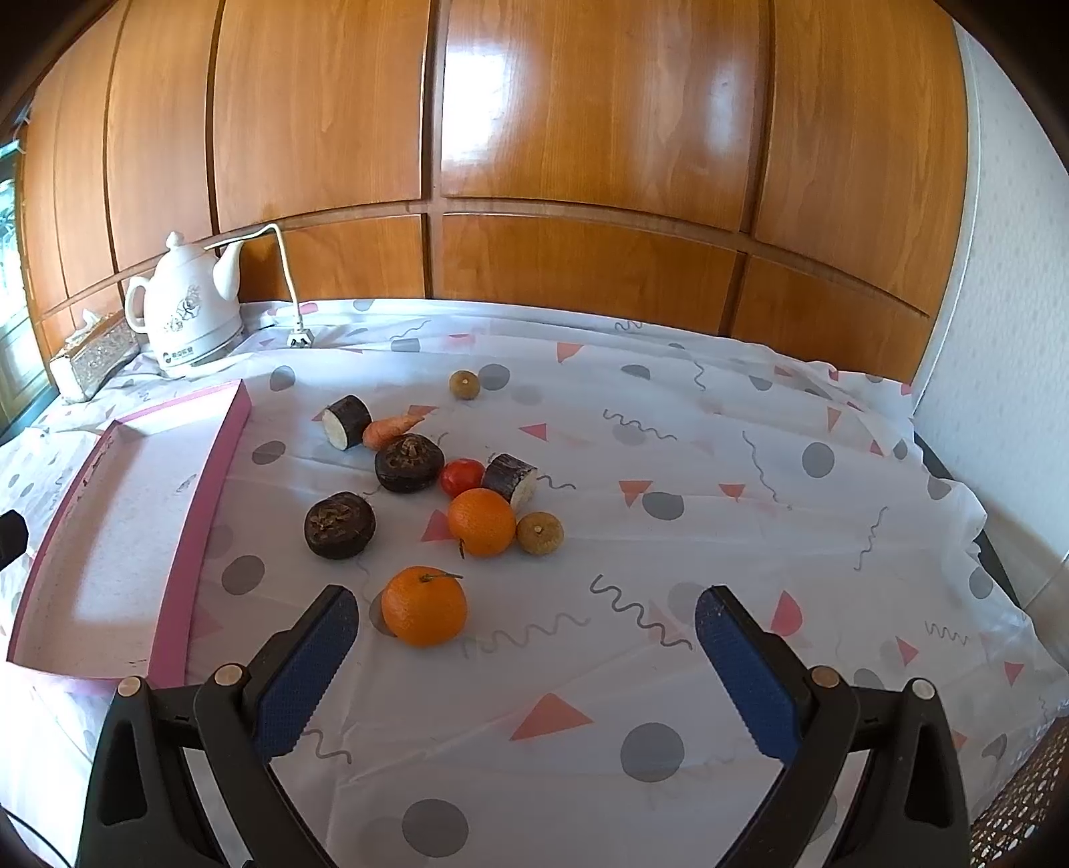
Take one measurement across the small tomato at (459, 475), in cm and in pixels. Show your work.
True size ≈ 2.9 cm
Edge pixels: (440, 485), (483, 465)
Size in the image = √((483 - 440)² + (485 - 465)²) = 47 px
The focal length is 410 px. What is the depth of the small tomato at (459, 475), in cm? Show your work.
Depth = focal length · true size / size in the image = 410 · 2.9 / 47 = 25.3 cm
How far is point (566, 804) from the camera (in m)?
0.121
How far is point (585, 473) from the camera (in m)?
0.284
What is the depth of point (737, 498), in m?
0.270
